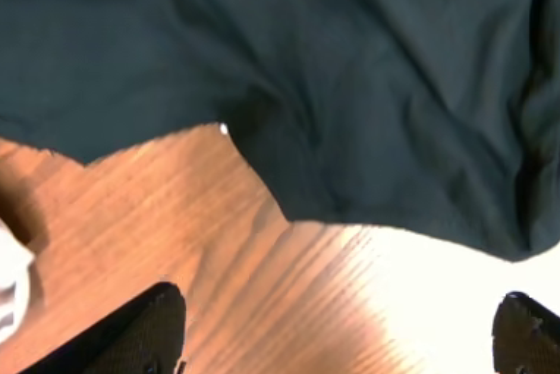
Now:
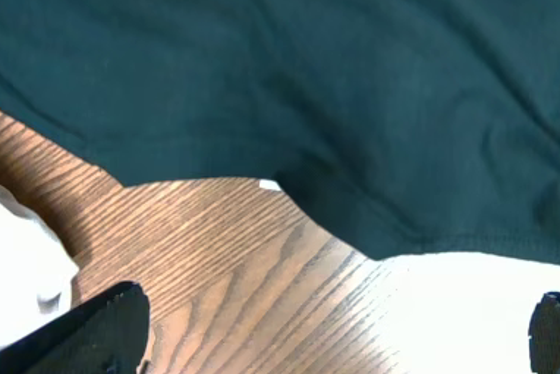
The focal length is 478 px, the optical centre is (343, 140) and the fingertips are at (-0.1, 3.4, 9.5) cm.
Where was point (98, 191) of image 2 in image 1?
[48, 169]
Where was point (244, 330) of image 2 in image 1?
[220, 308]
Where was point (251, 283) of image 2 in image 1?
[223, 259]
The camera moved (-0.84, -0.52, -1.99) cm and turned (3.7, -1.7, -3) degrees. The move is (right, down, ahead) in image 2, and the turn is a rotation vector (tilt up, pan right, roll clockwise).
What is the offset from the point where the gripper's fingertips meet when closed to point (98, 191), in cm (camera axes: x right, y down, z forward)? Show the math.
Same point in image 1: (48, 169)
Lens distortion: small
With the camera's turn undone = (48, 169) rotated by (-3.7, 1.7, 3) degrees = (64, 184)
Disparity in x = 64 − 98 = -34 px
Pixels from centre = 64 − 343 = -279 px
Depth = (focal length × move right − pixels from centre × move ahead) ÷ disparity = (478 × (-0.84) − (-279) × (-1.99)) ÷ (-34) = (-401.52 − 555.21) ÷ (-34) = -956.73 ÷ (-34) = 28.1 cm
Right of the camera = (x − centre x) × depth ÷ focal length = (98 − 343) × 28.1 ÷ 478 = -14.4 cm
Down from the camera = (y − centre y) × depth ÷ focal length = (191 − 140) × 28.1 ÷ 478 = 3.0 cm
Offset = (right, down, depth) − fingertips = (-14.4, 3.0, 28.1) − (-0.1, 3.4, 9.5) = (-14.3, -0.4, 18.6) cm
Would the fingertips close on that exact spot? no
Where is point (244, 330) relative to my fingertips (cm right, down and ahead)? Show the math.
Same point in image 1: (220, 308)
Lens distortion: small
With the camera's turn undone = (220, 308) rotated by (-3.7, 1.7, 3) degrees = (223, 336)
Disparity in x = 223 − 244 = -21 px
Pixels from centre = 223 − 343 = -120 px
Depth = (focal length × move right − pixels from centre × move ahead) ÷ disparity = (478 × (-0.84) − (-120) × (-1.99)) ÷ (-21) = (-401.52 − 238.8) ÷ (-21) = -640.32 ÷ (-21) = 30.5 cm
Right of the camera = (x − centre x) × depth ÷ focal length = (244 − 343) × 30.5 ÷ 478 = -6.3 cm
Down from the camera = (y − centre y) × depth ÷ focal length = (330 − 140) × 30.5 ÷ 478 = 12.1 cm
Offset = (right, down, depth) − fingertips = (-6.3, 12.1, 30.5) − (-0.1, 3.4, 9.5) = (-6.2, 8.7, 21.0) cm
Would the fingertips close on that exact spot? no
